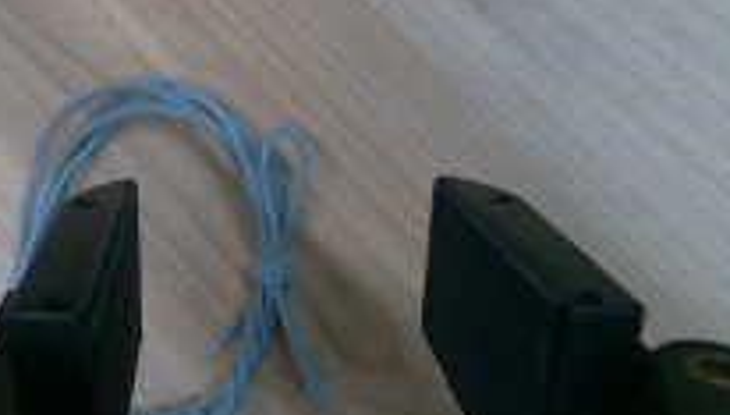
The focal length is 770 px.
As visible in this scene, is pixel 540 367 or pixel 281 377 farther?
pixel 281 377

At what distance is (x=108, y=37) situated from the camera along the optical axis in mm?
132

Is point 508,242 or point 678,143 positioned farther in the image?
point 678,143

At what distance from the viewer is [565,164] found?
0.14 meters

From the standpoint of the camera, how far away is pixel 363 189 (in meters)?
0.13

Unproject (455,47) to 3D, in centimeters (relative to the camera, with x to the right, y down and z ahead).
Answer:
(1.5, -2.7, 13.6)

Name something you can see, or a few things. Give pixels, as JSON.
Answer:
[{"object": "looped cord", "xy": [271, 264]}]

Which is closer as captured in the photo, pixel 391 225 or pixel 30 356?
pixel 30 356

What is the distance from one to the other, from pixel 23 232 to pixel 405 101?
71 millimetres

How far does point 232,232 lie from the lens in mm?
132

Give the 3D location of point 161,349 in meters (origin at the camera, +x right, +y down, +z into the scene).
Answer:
(-0.035, 0.025, 0.130)

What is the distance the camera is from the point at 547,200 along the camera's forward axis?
0.443 feet

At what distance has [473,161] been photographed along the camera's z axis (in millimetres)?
135

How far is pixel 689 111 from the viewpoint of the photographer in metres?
0.14

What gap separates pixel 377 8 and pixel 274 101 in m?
0.02

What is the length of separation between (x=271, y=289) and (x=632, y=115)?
66 mm

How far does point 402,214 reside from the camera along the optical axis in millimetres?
133

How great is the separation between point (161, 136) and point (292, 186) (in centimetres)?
2.5
